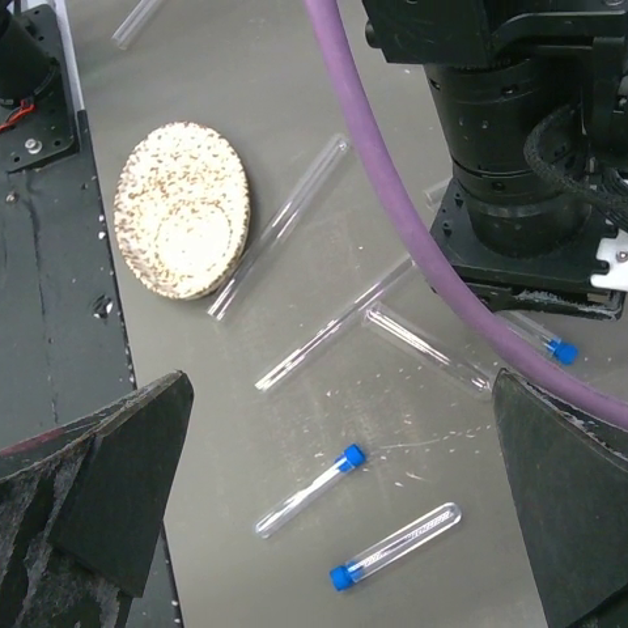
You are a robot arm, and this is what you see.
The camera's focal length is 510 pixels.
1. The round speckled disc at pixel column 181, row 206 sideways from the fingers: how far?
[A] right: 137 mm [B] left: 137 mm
[B]
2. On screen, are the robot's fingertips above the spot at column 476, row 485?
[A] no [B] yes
[B]
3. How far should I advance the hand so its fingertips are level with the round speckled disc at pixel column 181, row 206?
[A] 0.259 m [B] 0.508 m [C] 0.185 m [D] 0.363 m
[A]
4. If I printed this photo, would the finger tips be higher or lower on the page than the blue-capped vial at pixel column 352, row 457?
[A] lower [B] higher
[B]
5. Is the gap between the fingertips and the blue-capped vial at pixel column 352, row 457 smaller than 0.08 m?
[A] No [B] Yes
[A]
